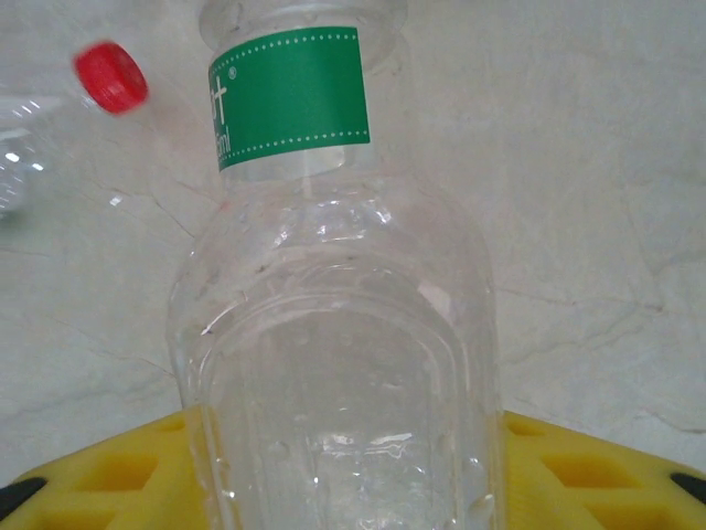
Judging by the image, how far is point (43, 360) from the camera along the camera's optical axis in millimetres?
244

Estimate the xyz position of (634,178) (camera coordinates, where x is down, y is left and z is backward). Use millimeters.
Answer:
(-41, -133, -199)

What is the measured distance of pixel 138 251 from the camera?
0.787 ft

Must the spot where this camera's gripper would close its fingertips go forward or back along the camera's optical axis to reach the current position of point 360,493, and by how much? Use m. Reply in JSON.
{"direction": "back", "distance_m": 0.043}

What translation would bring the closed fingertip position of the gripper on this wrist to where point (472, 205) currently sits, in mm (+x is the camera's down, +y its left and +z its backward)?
(-65, -59, -118)

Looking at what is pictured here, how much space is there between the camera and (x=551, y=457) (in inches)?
2.73

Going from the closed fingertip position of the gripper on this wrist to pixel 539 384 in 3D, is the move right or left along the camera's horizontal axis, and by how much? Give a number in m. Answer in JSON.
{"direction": "right", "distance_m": 0.087}

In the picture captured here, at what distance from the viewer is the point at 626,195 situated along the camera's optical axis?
0.199 meters

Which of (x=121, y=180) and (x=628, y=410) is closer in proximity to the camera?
(x=628, y=410)

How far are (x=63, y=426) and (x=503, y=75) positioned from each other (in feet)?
0.983

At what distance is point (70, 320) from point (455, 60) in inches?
9.94

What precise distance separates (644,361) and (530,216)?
82 mm

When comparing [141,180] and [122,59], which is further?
[141,180]

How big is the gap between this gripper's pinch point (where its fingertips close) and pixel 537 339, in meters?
0.138

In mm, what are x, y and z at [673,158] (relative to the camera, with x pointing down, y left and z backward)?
(-50, -149, -197)

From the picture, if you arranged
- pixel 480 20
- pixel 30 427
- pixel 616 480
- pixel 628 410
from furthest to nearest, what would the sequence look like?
1. pixel 30 427
2. pixel 480 20
3. pixel 628 410
4. pixel 616 480

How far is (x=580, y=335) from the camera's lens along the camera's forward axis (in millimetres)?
197

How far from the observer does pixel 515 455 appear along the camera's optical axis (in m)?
0.068

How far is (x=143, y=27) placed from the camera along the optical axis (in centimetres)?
25.2

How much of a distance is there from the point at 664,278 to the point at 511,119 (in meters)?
0.101

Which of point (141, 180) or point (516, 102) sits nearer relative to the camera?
point (516, 102)

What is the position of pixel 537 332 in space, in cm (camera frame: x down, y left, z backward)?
(3.1, -8.8, -20.0)

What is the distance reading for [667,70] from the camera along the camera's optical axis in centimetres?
20.0

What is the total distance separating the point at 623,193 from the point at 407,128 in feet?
0.348

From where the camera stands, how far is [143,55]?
250 millimetres

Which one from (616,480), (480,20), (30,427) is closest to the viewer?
(616,480)

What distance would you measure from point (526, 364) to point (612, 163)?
4.02 inches
